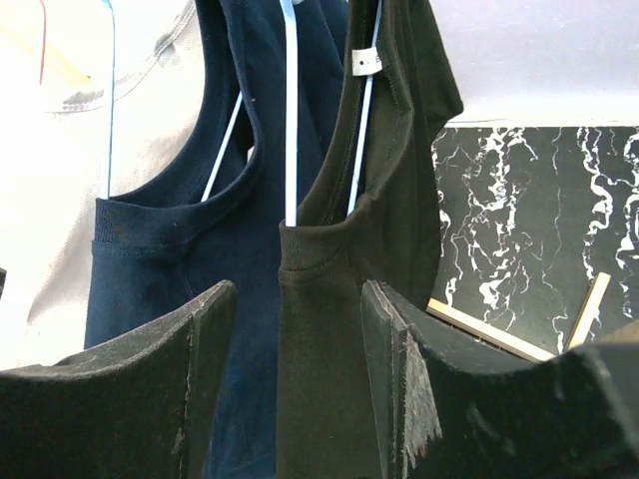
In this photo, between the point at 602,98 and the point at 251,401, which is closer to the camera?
the point at 251,401

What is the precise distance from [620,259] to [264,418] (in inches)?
20.33

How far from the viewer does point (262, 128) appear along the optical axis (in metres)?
0.29

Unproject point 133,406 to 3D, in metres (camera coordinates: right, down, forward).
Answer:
(-0.034, 0.029, 0.070)

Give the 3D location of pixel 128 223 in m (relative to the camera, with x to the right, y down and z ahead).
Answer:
(-0.101, -0.011, 0.206)

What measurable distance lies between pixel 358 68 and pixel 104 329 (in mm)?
207

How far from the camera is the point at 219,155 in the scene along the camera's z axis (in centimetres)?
28.5

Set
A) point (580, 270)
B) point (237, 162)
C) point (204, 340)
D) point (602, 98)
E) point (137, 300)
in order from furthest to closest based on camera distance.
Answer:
point (602, 98)
point (580, 270)
point (237, 162)
point (137, 300)
point (204, 340)

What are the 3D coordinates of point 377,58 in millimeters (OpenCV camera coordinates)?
(35, -112, 236)

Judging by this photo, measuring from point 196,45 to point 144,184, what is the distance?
4.37 inches

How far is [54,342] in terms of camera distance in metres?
0.23

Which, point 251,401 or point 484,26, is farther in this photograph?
point 484,26

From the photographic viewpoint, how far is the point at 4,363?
21.9 centimetres

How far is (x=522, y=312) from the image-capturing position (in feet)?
1.74

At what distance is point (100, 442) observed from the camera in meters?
0.06

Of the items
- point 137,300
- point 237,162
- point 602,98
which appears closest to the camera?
point 137,300

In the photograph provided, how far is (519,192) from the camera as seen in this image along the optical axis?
59.9cm

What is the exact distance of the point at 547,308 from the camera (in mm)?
522

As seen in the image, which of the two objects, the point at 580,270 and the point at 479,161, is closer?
the point at 580,270

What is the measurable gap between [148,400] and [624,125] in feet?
2.44

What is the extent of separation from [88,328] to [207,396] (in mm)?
130

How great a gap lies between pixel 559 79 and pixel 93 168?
0.63 meters

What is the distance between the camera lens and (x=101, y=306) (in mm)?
204
